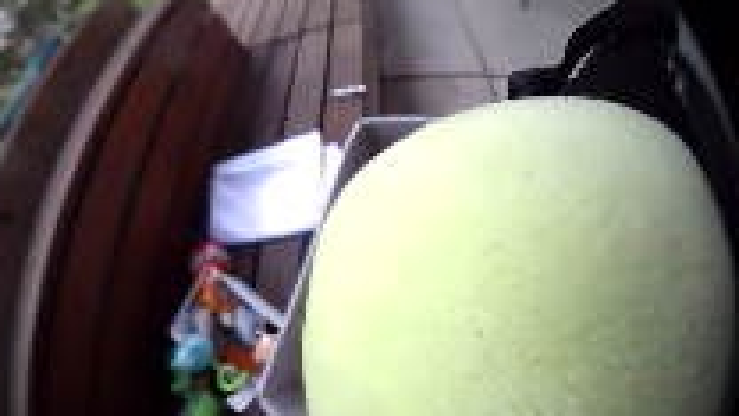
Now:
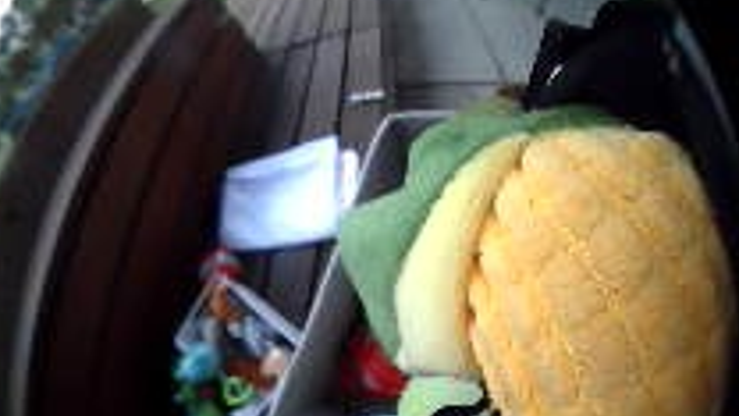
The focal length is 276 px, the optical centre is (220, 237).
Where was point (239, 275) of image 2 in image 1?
[229, 267]
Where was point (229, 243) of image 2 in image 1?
[218, 237]
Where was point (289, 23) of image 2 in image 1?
[273, 18]
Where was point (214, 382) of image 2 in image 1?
[209, 370]
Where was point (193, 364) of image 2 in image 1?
[188, 354]
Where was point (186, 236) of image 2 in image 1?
[176, 232]
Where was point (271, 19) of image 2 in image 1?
[255, 14]
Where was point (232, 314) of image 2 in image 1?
[224, 305]
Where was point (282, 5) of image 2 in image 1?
[266, 0]
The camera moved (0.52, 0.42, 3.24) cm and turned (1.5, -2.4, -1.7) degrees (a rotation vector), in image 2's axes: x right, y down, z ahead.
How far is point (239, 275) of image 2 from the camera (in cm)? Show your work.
Same point in image 1: (229, 267)
Lens distortion: small
With the camera's turn undone = (229, 267) rotated by (-1.5, 2.4, 1.7) degrees = (240, 275)
Disparity in x = 240 - 239 = 1 px, too small to triangulate
Depth by eye ≈ 88.7 cm
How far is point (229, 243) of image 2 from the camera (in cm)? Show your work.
Same point in image 1: (218, 237)
Lens distortion: small
With the camera's turn undone = (218, 237) rotated by (-1.5, 2.4, 1.7) degrees = (229, 244)
Disparity in y = 244 - 243 = 1 px, too small to triangulate
Depth by eye ≈ 95.2 cm
